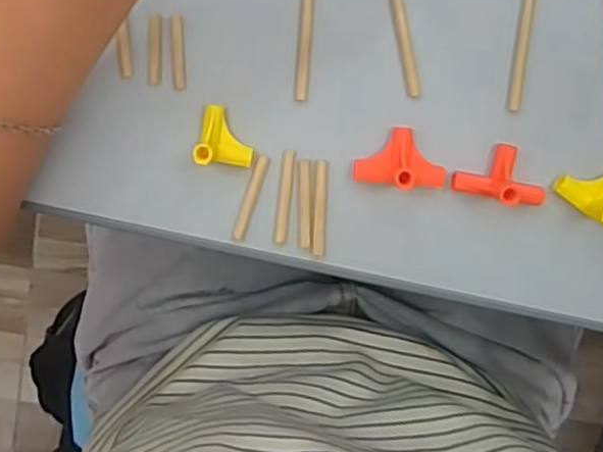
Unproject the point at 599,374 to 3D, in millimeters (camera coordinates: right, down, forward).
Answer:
(452, 225, 1076)

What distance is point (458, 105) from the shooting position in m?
0.321

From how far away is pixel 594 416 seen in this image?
1.087 m

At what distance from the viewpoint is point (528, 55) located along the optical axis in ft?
1.037

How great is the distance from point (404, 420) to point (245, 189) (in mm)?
174

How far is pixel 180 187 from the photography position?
1.083 feet

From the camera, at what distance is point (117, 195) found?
1.086 feet

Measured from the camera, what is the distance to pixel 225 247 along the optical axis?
337 mm

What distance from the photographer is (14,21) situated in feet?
0.777

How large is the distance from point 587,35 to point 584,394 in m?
0.905

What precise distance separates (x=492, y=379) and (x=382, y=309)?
9.4 centimetres

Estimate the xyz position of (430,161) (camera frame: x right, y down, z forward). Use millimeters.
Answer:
(60, -30, 323)

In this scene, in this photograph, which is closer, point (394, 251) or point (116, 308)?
point (394, 251)

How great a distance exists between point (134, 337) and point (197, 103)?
0.867ft

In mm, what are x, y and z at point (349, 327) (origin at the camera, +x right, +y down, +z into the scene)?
(33, 70, 493)

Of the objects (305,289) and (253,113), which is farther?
(305,289)

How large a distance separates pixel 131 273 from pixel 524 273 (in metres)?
0.300

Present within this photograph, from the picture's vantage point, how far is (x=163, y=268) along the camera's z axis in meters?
0.511

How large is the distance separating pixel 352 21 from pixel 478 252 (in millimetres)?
126

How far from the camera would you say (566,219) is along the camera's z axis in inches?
13.17

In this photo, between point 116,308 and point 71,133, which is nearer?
point 71,133
